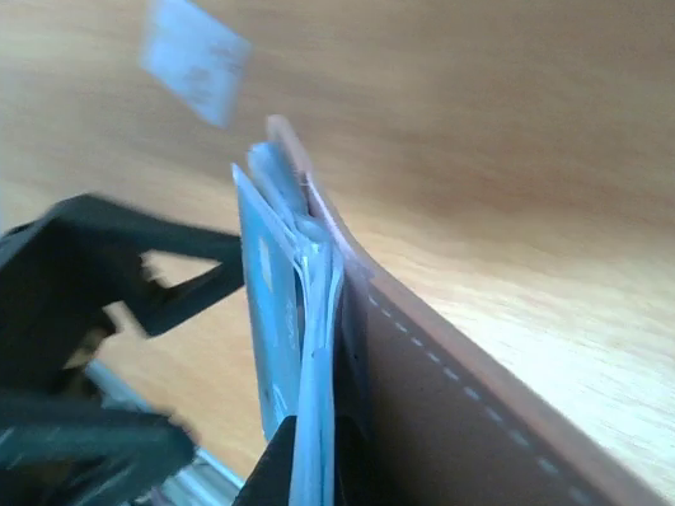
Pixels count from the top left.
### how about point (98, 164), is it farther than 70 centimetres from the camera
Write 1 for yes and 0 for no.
0

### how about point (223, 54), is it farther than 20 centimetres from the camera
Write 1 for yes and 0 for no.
1

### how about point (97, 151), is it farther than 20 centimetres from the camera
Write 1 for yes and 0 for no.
1

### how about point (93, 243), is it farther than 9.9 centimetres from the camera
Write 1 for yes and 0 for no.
1

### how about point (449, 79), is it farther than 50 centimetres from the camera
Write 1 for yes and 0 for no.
0

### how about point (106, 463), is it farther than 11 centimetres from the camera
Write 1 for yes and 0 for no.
1

